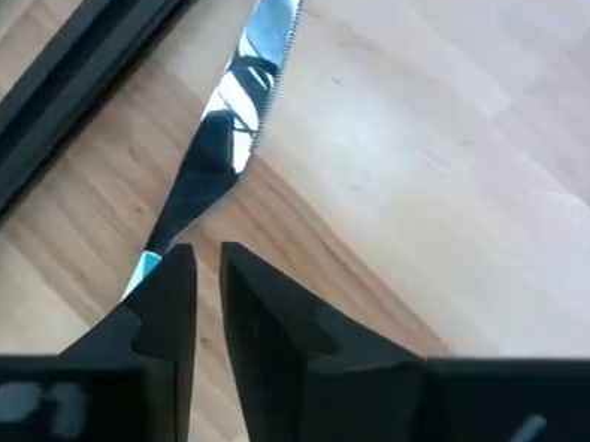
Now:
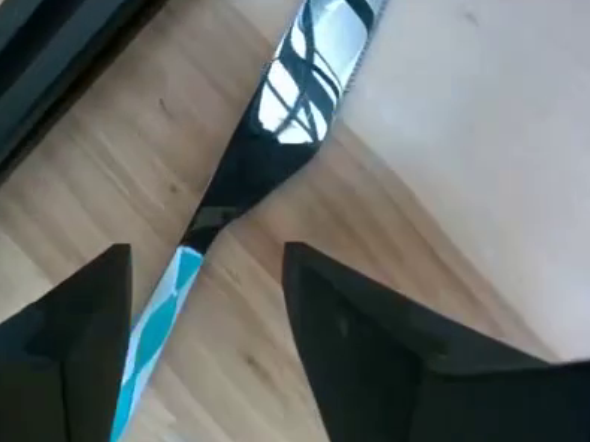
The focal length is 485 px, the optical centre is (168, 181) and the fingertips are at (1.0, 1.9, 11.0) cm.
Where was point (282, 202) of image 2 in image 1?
[218, 215]
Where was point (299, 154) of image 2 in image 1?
[227, 179]
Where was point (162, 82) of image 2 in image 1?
[128, 133]
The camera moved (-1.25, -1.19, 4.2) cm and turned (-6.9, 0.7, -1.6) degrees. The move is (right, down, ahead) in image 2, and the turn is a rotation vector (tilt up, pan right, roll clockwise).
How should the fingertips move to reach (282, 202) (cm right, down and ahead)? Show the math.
In image 1: (218, 215)
Lens distortion: small
With the camera's turn undone = (218, 215) rotated by (6.9, -0.7, 1.6) degrees = (212, 158)
Parallax in x = 212 - 282 = -70 px
Pixels from centre = 212 - 168 = 44 px
Depth = (focal length × move right - pixels from centre × move ahead) / parallax = (485 × (-1.25) - 44 × 4.2) / (-70) = (-606.25 - 184.8) / (-70) = -791.05 / (-70) = 11.3 cm
Right of the camera = (x - centre x) × depth / focal length = (282 - 168) × 11.3 / 485 = 2.7 cm
Down from the camera = (y - centre y) × depth / focal length = (202 - 181) × 11.3 / 485 = 0.5 cm
From the fingertips = (right, down, depth) - fingertips = (2.7, 0.5, 11.3) - (1.0, 1.9, 11.0) = (1.7, -1.4, 0.3) cm
Between the fingers? maybe
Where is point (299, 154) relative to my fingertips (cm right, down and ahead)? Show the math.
In image 1: (227, 179)
Lens distortion: small
With the camera's turn undone = (227, 179) rotated by (6.9, -0.7, 1.6) degrees = (222, 122)
Parallax in x = 222 - 299 = -77 px
Pixels from centre = 222 - 168 = 54 px
Depth = (focal length × move right - pixels from centre × move ahead) / parallax = (485 × (-1.25) - 54 × 4.2) / (-77) = (-606.25 - 226.8) / (-77) = -833.05 / (-77) = 10.8 cm
Right of the camera = (x - centre x) × depth / focal length = (299 - 168) × 10.8 / 485 = 2.9 cm
Down from the camera = (y - centre y) × depth / focal length = (154 - 181) × 10.8 / 485 = -0.6 cm
From the fingertips = (right, down, depth) - fingertips = (2.9, -0.6, 10.8) - (1.0, 1.9, 11.0) = (1.9, -2.5, -0.2) cm
Between the fingers? no
